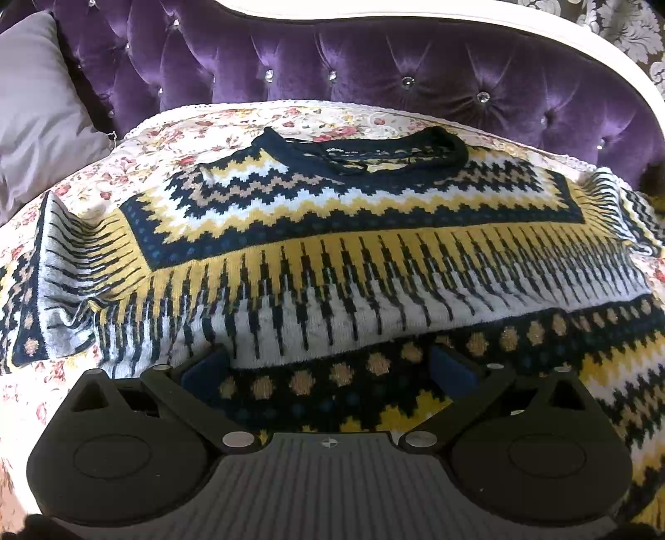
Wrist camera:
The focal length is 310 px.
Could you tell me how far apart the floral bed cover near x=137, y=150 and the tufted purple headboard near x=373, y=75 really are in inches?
11.7
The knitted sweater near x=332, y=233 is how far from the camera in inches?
7.4
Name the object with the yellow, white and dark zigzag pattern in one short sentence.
It is a patterned knitted sweater.
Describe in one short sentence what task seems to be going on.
A gripper seems to be folding or laying out a garment on a bed.
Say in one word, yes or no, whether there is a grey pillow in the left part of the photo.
Yes
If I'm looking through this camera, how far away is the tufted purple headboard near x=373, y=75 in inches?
12.6
